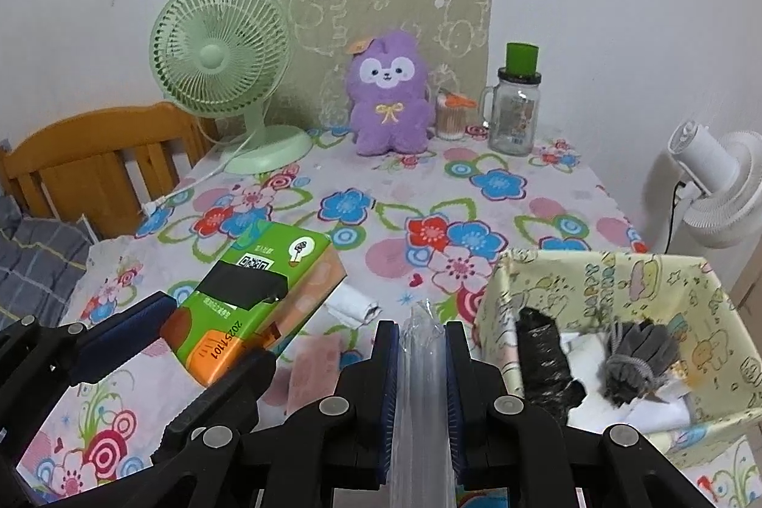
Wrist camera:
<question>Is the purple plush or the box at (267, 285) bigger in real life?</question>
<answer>the purple plush</answer>
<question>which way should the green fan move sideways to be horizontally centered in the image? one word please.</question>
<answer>right</answer>
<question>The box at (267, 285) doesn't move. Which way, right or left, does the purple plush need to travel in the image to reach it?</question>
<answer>left</answer>
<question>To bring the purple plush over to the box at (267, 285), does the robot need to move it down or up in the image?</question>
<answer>down</answer>
